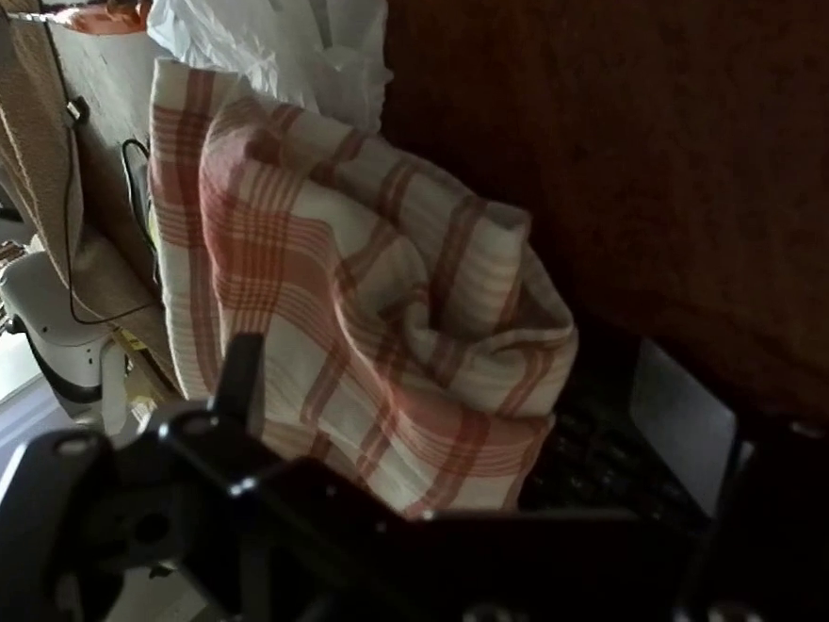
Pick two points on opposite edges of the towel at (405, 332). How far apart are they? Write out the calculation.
Real size ≈ 17.0 cm
Endpoints: (156, 212), (553, 403)
Size in pixels = √((553 − 156)² + (403 − 212)²) = 441 px
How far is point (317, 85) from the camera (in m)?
0.260
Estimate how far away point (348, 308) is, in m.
0.214
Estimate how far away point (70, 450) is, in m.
0.106
